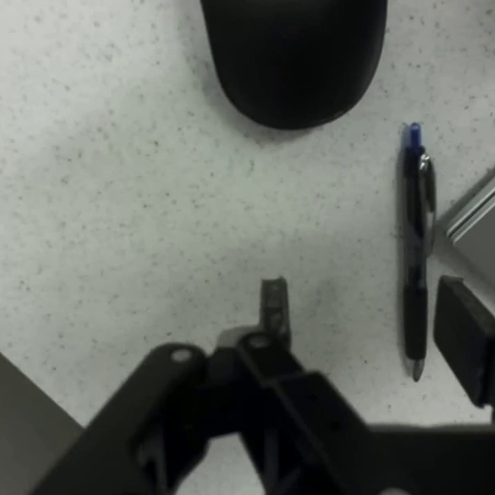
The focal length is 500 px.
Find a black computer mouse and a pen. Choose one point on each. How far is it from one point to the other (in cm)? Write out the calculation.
Black computer mouse: at (294, 47), depth ≈ 16.5 cm
Pen: at (419, 188), depth ≈ 21.9 cm
Offset in the image plane ≈ 7.0 cm
Depth offset = 21.9 - 16.5 = 5.4 cm
Straight-line distance = sqrt(offset in the image plane^2 + depth offset^2) = sqrt(7.0^2 + 5.4^2) = 8.8 cm
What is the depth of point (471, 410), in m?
0.30
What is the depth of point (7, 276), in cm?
20.8
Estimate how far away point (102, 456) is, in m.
0.09
